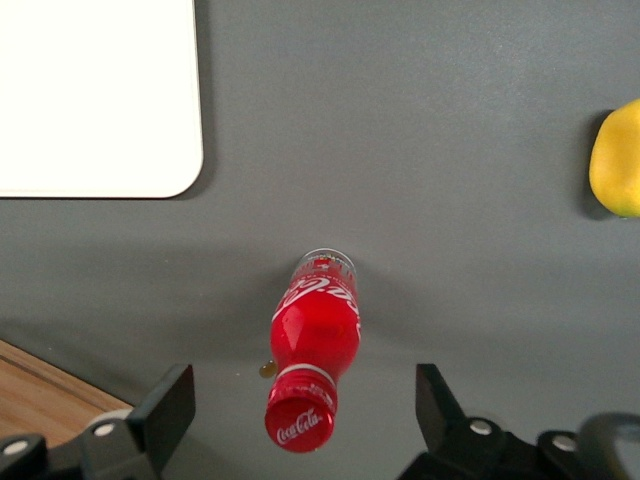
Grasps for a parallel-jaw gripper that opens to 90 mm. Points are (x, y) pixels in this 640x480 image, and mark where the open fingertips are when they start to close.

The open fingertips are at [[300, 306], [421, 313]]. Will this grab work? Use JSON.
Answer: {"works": false, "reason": "misses"}

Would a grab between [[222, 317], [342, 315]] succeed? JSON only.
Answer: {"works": false, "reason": "misses"}

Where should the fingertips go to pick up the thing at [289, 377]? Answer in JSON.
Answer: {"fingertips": [[249, 380], [364, 385]]}

